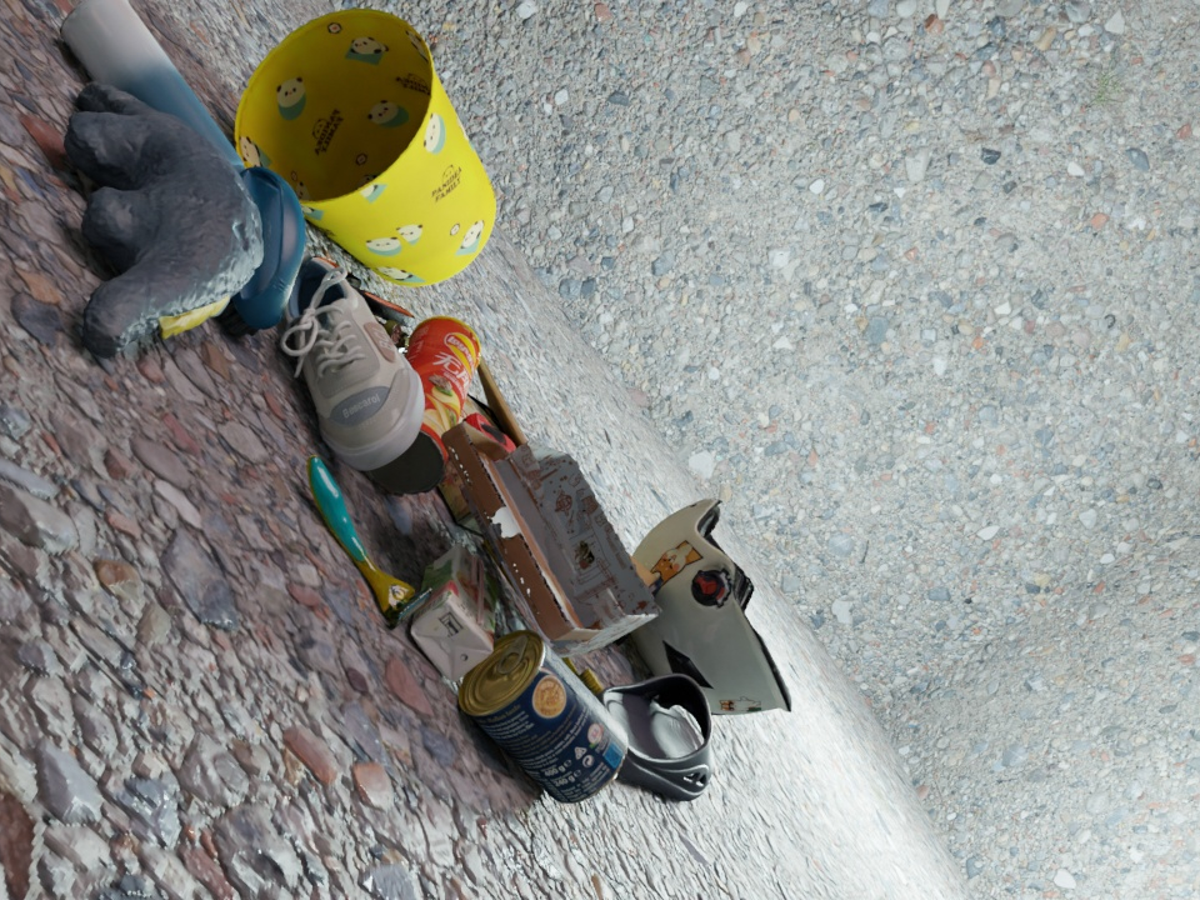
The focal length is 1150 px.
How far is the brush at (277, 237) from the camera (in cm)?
89.0
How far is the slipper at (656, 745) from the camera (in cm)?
110.5
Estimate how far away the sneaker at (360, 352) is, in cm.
93.3
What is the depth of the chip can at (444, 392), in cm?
101.9
